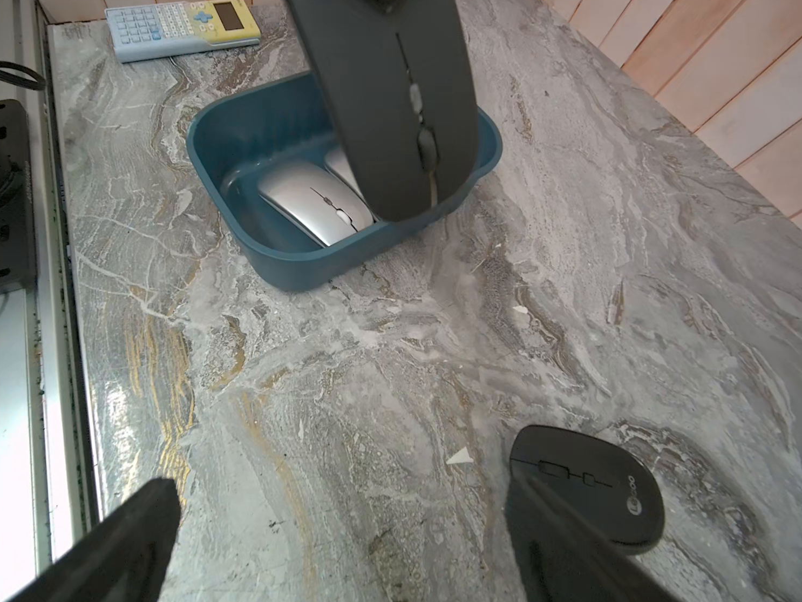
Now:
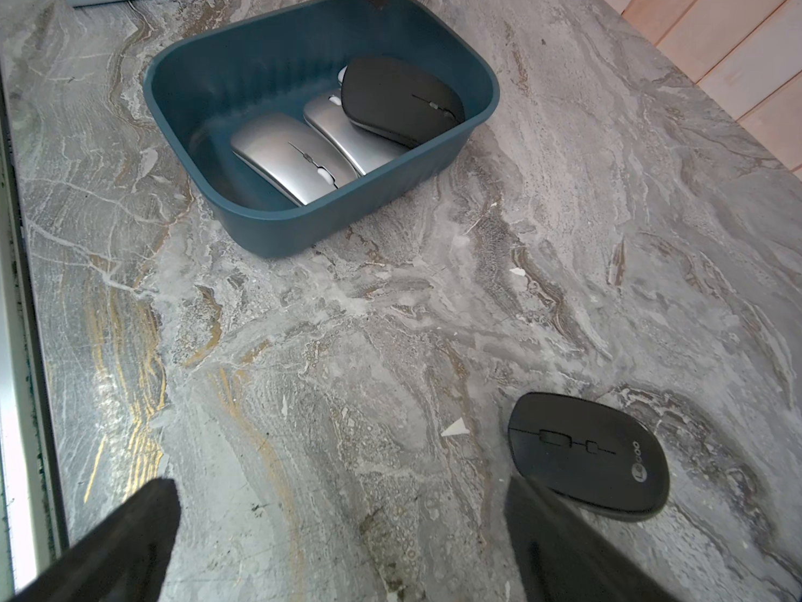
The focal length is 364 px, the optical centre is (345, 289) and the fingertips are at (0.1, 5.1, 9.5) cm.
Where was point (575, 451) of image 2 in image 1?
[572, 483]
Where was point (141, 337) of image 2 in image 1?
[173, 361]
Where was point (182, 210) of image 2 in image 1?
[212, 246]
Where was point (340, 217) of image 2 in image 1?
[356, 256]
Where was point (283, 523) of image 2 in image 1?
[297, 540]
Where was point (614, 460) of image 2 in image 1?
[611, 493]
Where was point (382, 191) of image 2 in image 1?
[395, 234]
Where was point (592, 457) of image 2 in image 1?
[589, 488]
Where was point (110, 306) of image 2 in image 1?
[146, 332]
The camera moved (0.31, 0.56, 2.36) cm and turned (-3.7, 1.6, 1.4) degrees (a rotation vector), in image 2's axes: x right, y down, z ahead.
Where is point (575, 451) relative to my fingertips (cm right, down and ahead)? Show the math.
In image 1: (572, 483)
Lens distortion: small
With the camera's turn undone = (572, 483) rotated by (3.7, -1.6, -1.4) degrees = (556, 446)
Shift in x = 556 - 575 = -19 px
Pixels from centre = 556 - 345 = 211 px
Depth = (focal length * move right - pixels from centre * move ahead) / shift = (364 * 0.31 - 211 * 2.36) / (-19) = (112.84 - 497.96) / (-19) = -385.12 / (-19) = 20.3 cm
Right of the camera: about 12.9 cm
Down from the camera: about 8.5 cm
From the fingertips = (right, down, depth) - fingertips = (12.9, 8.5, 20.3) - (0.1, 5.1, 9.5) = (12.8, 3.4, 10.8) cm
Between the fingers? no
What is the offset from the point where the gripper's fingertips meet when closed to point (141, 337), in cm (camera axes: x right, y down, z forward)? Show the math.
In image 1: (173, 361)
Lens distortion: small
With the camera's turn undone = (173, 361) rotated by (3.7, -1.6, -1.4) degrees = (164, 342)
Shift in x = 164 - 141 = 23 px
Pixels from centre = 164 - 345 = -181 px
Depth = (focal length * move right - pixels from centre * move ahead) / shift = (364 * 0.31 - (-181) * 2.36) / 23 = (112.84 - (-427.16)) / 23 = 540 / 23 = 23.5 cm
Right of the camera: about -13.2 cm
Down from the camera: about 2.9 cm
From the fingertips = (right, down, depth) - fingertips = (-13.2, 2.9, 23.5) - (0.1, 5.1, 9.5) = (-13.3, -2.2, 14.0) cm
Between the fingers? no
